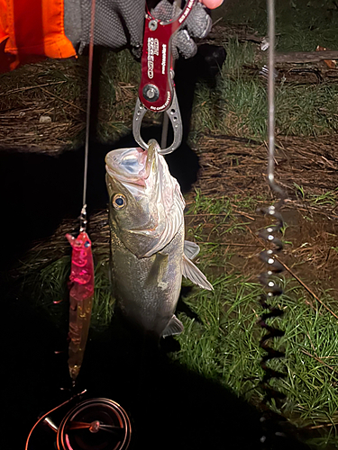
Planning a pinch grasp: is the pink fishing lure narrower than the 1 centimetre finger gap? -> no
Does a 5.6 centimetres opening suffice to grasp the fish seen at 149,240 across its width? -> no
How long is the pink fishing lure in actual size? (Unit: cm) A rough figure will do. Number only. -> 14
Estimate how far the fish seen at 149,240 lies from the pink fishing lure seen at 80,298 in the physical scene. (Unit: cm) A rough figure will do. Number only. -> 8
